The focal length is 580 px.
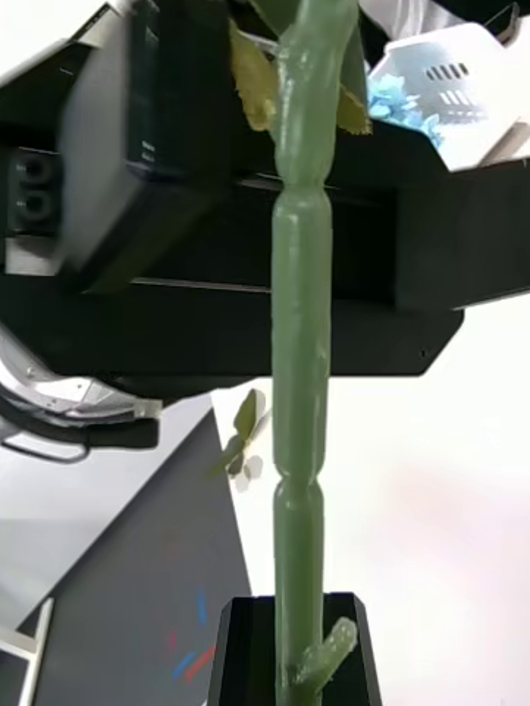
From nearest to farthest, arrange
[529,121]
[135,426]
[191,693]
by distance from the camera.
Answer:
[135,426]
[529,121]
[191,693]

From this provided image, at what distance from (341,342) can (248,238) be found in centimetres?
3.4

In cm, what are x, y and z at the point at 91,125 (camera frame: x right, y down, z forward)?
(-2.7, -3.6, 9.0)

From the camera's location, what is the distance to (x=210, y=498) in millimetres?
2374

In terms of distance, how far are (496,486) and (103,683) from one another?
7.327ft

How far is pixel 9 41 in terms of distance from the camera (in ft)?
6.858

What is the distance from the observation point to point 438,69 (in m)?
0.718

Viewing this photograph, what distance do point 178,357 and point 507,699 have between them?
303mm

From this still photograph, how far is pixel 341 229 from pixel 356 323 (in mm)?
23

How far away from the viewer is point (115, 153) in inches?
3.05

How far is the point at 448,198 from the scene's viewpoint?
12.8 centimetres

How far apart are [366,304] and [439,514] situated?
32.3 centimetres

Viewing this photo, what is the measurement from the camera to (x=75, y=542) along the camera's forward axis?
118.17 inches

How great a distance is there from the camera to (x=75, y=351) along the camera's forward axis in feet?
0.367

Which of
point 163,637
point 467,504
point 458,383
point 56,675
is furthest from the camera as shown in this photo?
point 56,675

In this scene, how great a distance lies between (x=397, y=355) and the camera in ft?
0.474

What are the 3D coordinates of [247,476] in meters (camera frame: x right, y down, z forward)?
(-0.020, 0.140, 0.668)

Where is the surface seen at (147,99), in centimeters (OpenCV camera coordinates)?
(-1.5, -3.2, 7.1)

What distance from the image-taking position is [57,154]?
112 mm

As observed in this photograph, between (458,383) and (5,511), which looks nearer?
(458,383)

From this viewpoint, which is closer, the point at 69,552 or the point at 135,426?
the point at 135,426

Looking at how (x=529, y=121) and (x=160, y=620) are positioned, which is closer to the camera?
(x=529, y=121)

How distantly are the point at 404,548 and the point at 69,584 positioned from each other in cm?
296.3
